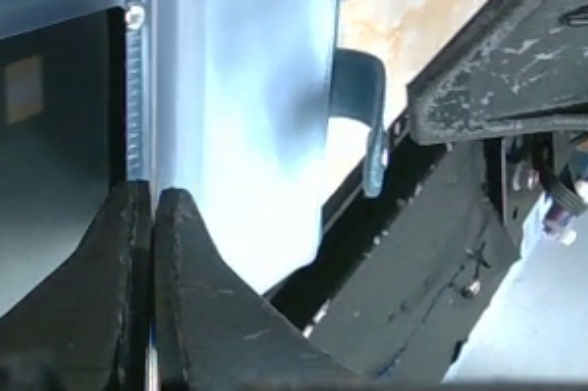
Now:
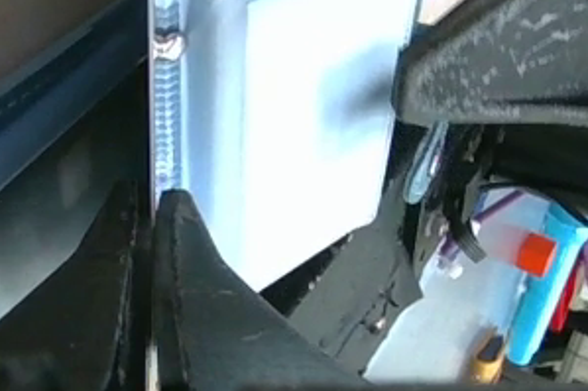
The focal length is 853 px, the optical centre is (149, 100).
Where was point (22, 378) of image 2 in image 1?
on the gripper
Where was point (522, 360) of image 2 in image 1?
out of view
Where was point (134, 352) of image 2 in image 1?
on the gripper
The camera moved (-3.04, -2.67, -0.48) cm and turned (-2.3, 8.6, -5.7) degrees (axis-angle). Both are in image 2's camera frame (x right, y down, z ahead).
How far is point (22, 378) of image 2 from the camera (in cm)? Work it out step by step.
In image 1: it moves with the camera, so can't triangulate
Depth ≈ 3.3 cm
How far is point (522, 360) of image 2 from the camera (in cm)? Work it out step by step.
In image 1: out of view, so can't triangulate
Depth ≈ 91.9 cm
